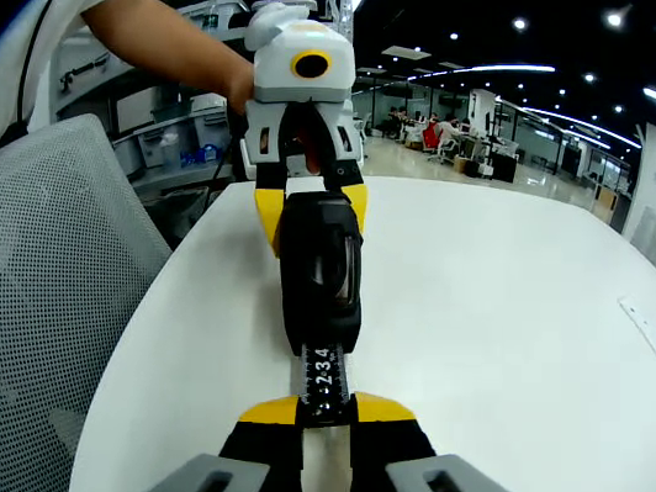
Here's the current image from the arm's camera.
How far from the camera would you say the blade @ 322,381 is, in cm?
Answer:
Approx. 11.4 cm.
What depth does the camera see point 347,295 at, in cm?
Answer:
Approx. 13.7 cm.
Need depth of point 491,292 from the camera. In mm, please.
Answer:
Approx. 211 mm.
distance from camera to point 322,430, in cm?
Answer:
Approx. 10.9 cm.
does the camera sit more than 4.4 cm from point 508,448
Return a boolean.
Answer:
True
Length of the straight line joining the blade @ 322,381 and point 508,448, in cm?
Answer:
Approx. 12.0 cm.
